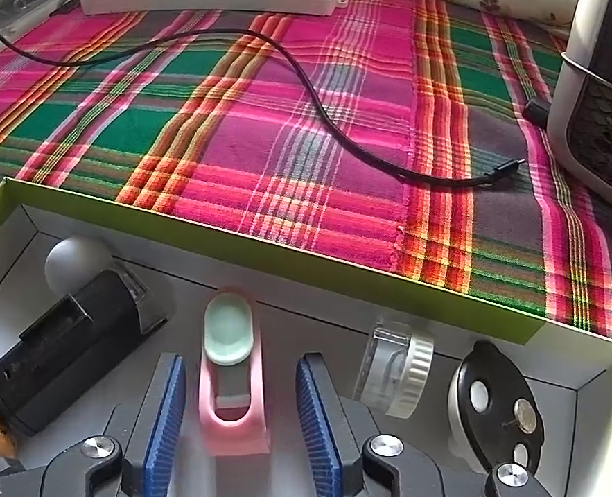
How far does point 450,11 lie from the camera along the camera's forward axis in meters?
0.340

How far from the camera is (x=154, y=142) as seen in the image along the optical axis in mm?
203

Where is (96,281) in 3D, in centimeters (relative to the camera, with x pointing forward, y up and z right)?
(12.7, -1.1, -6.8)

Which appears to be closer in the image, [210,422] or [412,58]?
[210,422]

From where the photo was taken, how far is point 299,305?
0.457ft

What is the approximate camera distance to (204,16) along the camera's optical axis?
0.312 m

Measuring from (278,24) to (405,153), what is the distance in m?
0.168

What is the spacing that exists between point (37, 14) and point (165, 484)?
523 mm

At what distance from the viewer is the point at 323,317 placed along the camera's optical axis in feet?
0.463

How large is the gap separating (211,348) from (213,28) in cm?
27.1

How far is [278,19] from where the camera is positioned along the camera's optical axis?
0.303m

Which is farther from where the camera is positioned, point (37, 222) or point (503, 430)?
point (37, 222)

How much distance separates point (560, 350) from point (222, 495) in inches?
4.44

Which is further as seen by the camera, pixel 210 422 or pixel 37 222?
pixel 37 222

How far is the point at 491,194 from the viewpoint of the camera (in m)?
0.186

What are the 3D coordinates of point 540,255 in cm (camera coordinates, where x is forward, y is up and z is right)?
(16.8, -0.2, 10.5)

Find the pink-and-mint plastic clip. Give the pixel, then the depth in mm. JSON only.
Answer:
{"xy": [232, 372], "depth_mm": 112}

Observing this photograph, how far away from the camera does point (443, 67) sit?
26.5 centimetres
